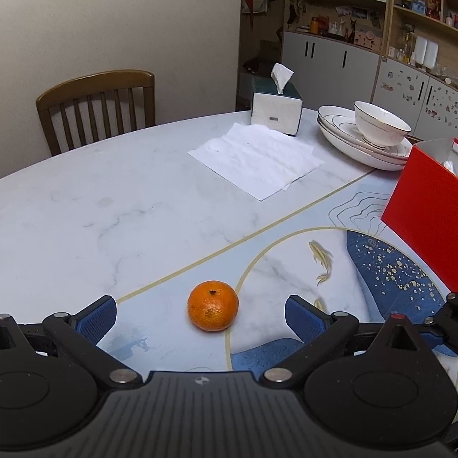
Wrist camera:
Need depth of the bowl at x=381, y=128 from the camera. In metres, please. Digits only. 0.323
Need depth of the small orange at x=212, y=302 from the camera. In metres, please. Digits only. 0.175
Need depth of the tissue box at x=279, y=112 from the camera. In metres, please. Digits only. 0.408
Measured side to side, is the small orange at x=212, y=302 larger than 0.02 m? yep
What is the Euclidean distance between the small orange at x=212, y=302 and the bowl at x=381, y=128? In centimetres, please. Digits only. 38.1
